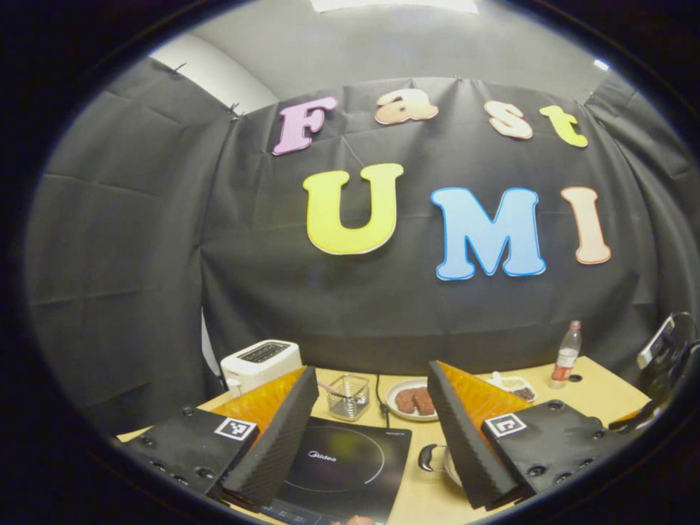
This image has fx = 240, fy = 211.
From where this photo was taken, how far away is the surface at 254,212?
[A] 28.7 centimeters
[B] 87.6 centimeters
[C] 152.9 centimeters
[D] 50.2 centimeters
[B]
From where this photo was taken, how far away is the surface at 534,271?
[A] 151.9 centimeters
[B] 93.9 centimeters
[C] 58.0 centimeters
[C]
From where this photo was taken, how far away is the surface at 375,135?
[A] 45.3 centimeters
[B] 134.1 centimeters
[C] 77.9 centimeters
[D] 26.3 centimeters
[C]
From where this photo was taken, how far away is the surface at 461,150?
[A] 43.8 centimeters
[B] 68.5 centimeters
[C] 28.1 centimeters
[B]
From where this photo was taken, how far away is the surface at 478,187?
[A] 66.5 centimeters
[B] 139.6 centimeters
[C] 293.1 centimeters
[A]
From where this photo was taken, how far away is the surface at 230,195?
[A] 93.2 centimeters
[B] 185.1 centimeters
[A]
